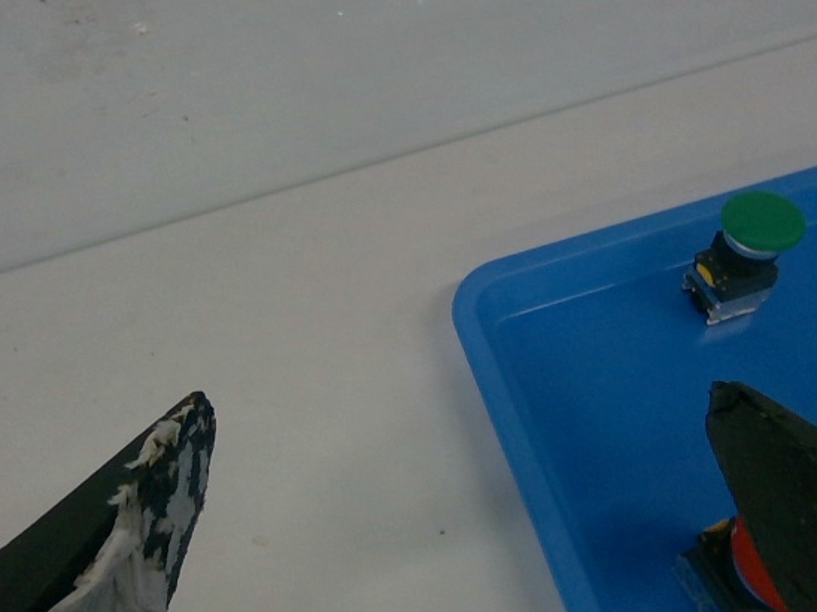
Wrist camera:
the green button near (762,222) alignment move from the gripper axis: 6.4 in right / 2.2 in down
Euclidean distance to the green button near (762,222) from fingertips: 10.1 in
